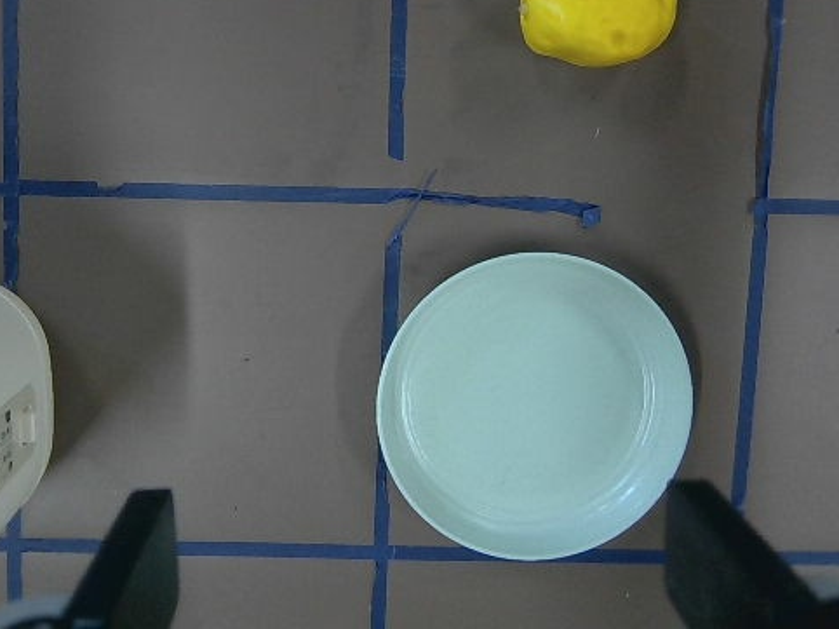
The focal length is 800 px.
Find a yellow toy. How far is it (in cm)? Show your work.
Position in the image: (597, 7)
Edges: (519, 7), (677, 7)
Span in pixels = 677 - 519 = 158 px
True span: about 9.0 cm
Depth = focal length * true span / span in pixels = 800 * 9.0 / 158 = 45.6 cm
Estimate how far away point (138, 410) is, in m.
0.527
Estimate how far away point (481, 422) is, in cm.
52.1
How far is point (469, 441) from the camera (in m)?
0.521
